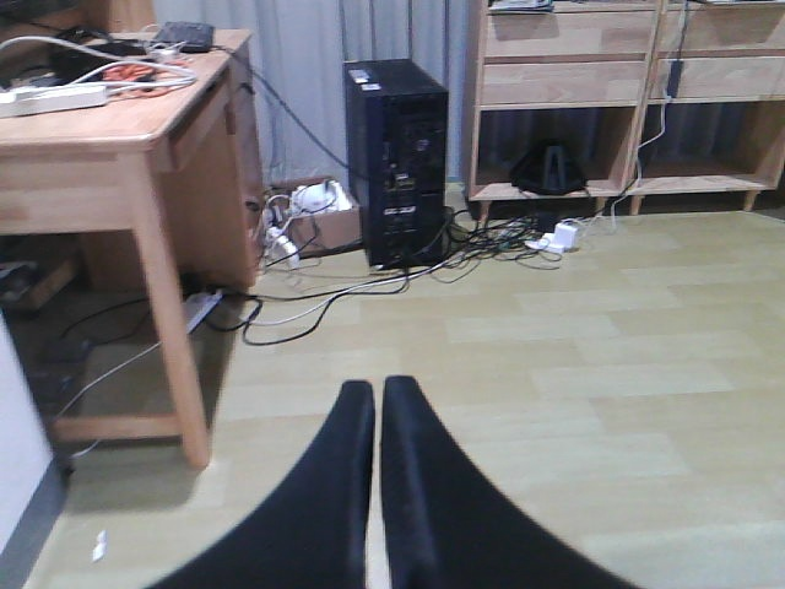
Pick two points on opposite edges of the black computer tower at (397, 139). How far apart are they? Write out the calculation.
Physical span: about 71.7 cm
Edges: (394, 60), (404, 265)
Span in pixels = sqrt((404 - 394)^2 + (265 - 60)^2) = 205 px
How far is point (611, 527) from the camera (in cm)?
115.8
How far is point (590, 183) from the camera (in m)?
2.392
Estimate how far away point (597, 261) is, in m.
2.068
